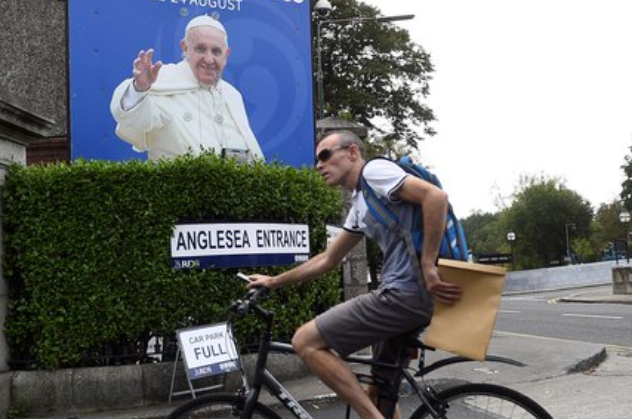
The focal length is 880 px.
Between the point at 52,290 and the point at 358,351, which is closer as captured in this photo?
the point at 358,351

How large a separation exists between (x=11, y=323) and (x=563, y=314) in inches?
736

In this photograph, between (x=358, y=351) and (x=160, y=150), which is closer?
(x=358, y=351)

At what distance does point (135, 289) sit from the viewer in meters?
8.79

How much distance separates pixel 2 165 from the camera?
8785 mm

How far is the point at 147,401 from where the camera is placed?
8738 millimetres

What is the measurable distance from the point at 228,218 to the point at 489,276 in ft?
18.6

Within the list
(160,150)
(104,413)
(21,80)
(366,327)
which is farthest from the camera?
(21,80)

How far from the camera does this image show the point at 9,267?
8.69m

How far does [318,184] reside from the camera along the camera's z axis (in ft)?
34.0

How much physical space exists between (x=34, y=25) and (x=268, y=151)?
220 inches

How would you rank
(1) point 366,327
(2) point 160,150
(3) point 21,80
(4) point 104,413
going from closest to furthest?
(1) point 366,327 < (4) point 104,413 < (2) point 160,150 < (3) point 21,80

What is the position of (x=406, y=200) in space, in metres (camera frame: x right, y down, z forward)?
(0.41, -0.04, 4.04)

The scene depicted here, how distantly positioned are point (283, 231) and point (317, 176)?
3.27 ft

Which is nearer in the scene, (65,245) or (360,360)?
(360,360)

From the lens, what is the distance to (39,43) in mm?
16276

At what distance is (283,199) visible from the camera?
9.84m

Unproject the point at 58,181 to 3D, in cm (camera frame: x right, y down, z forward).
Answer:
(-258, -28, 873)

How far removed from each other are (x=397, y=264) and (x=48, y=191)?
5527mm

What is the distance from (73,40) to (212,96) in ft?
7.61

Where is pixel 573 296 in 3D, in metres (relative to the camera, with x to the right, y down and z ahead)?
(11.29, 3.85, 39.13)

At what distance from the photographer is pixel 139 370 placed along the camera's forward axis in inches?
345

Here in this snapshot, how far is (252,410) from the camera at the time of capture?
4104 millimetres
